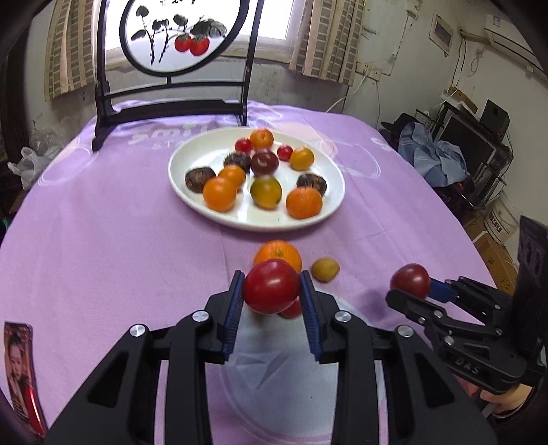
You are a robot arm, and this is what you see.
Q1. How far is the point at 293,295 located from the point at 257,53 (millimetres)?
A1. 1101 millimeters

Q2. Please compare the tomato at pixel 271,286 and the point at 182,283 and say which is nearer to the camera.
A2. the tomato at pixel 271,286

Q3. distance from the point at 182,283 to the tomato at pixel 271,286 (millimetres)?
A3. 122 millimeters

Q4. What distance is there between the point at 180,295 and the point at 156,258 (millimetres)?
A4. 52 millimeters

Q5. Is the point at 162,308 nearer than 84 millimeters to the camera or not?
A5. no

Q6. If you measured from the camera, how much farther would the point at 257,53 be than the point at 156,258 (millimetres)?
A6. 575 millimeters

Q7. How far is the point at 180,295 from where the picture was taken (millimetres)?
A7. 179 millimeters

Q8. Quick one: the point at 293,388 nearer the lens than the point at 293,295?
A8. no

